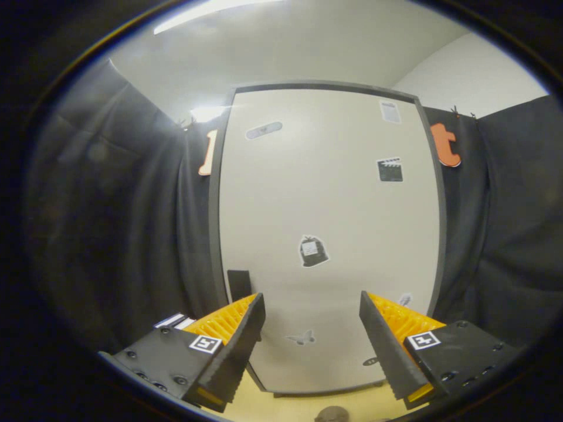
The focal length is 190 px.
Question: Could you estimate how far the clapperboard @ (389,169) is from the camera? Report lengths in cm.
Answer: 22.1 cm

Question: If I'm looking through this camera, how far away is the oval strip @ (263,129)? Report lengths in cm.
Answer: 24.5 cm

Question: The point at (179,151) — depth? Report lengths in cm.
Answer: 88.3 cm

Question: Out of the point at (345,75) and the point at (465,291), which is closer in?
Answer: the point at (465,291)

